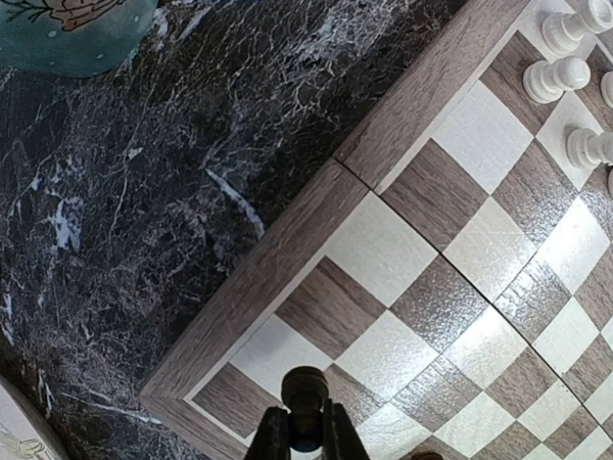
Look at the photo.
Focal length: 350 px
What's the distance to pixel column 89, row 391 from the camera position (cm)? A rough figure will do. Pixel column 89, row 391 sits about 18 cm away.
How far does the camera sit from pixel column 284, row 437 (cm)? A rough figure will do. About 7 cm from the camera.
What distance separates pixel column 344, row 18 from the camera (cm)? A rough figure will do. Pixel column 344, row 18 sits about 13 cm away.
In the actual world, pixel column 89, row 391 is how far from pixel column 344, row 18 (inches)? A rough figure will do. My estimate is 10 in.
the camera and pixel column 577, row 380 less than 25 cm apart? Yes
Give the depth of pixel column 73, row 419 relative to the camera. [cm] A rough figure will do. It's roughly 19 cm from the lens.
